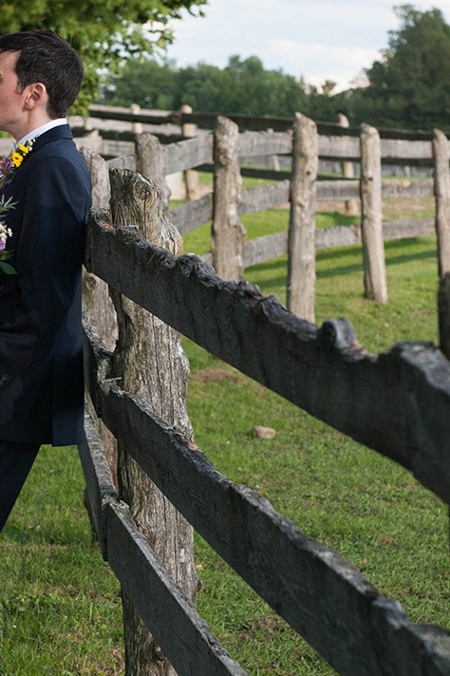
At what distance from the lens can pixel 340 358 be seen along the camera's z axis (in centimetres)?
184

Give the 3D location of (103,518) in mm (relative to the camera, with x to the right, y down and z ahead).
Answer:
(-376, 562, 3871)

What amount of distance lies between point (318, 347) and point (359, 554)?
410 centimetres

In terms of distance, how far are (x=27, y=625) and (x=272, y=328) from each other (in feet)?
9.89

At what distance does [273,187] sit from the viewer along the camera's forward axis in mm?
12081

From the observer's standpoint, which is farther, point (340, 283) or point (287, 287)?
point (340, 283)

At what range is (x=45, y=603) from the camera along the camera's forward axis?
505cm

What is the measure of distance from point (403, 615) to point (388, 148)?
50.6 feet

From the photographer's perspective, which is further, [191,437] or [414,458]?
[191,437]

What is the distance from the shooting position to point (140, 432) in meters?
3.32

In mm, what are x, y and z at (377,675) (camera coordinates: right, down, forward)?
(226, 502, 1862)

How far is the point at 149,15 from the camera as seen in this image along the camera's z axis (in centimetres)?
2030

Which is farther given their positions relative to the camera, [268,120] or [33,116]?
[268,120]

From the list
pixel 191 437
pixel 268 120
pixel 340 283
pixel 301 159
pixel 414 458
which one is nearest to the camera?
pixel 414 458

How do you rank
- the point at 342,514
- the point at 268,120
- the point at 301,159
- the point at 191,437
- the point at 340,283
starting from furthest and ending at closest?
the point at 268,120 → the point at 340,283 → the point at 301,159 → the point at 342,514 → the point at 191,437

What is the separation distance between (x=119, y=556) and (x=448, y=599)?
208 cm

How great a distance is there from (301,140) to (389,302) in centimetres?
226

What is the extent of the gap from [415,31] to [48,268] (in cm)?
7202

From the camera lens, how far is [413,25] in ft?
241

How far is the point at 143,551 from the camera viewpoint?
339cm

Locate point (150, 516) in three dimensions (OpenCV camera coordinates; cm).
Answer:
(-22, 53, 371)

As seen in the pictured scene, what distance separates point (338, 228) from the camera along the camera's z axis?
13974 mm

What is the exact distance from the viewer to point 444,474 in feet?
5.19
